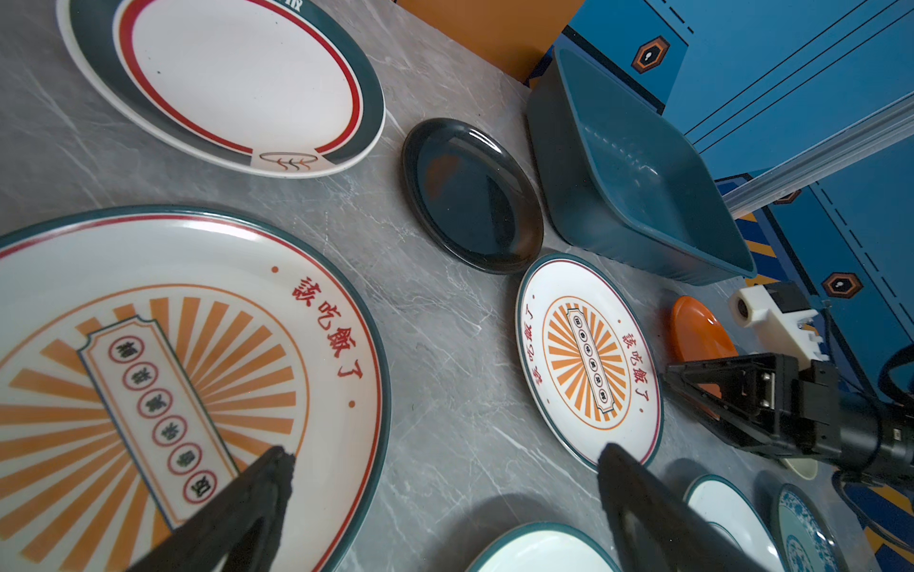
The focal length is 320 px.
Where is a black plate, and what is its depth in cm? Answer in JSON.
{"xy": [471, 193], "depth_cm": 30.0}
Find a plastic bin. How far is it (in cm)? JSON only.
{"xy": [633, 197], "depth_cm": 49.1}
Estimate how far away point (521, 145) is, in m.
0.394
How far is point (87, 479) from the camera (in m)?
0.120
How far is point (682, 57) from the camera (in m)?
0.457
